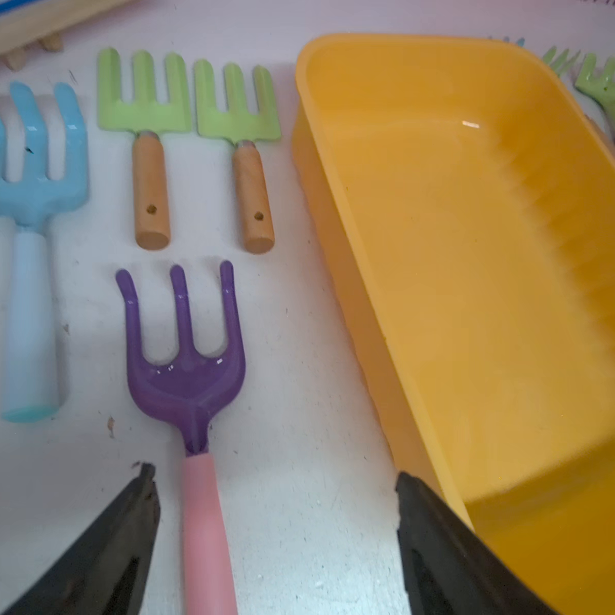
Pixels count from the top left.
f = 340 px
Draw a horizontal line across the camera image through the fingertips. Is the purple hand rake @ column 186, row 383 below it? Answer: No
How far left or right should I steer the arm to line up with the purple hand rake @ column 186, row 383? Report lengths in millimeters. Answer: Left 51 mm
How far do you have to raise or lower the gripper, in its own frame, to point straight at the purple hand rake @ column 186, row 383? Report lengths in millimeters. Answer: Down 44 mm
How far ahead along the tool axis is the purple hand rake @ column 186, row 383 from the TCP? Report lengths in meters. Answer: 0.100 m
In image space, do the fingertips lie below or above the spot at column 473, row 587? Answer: Above
